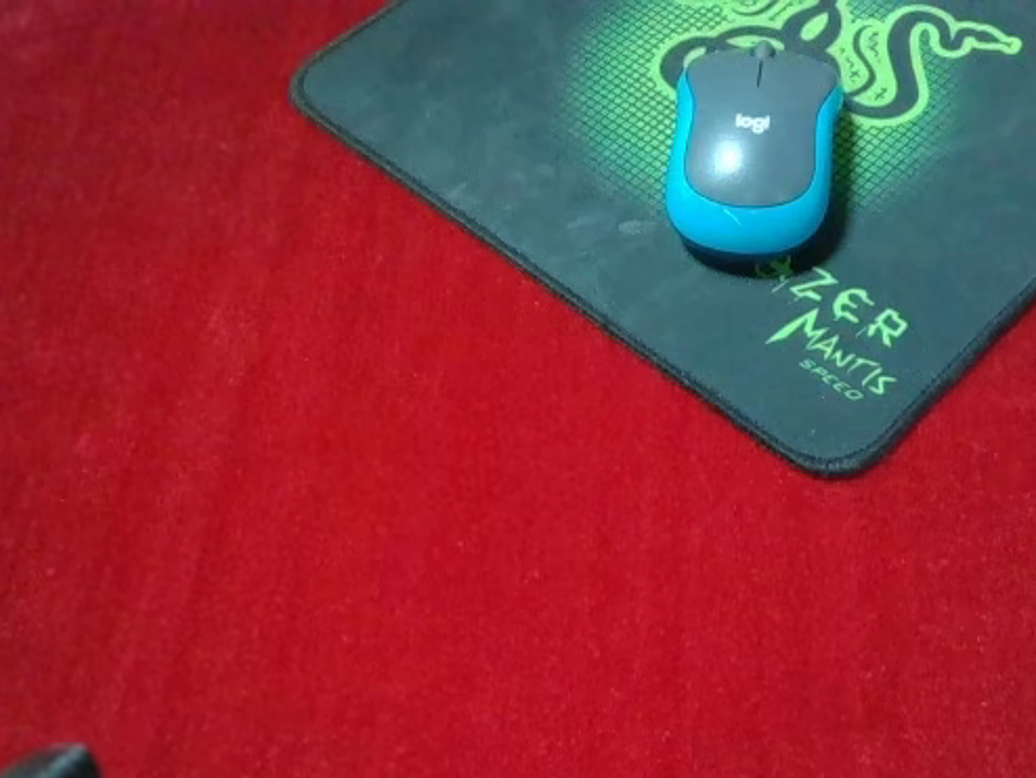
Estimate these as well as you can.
Q: 40 mm wide hole, the mouse pass or not
(Y/N)
A: N
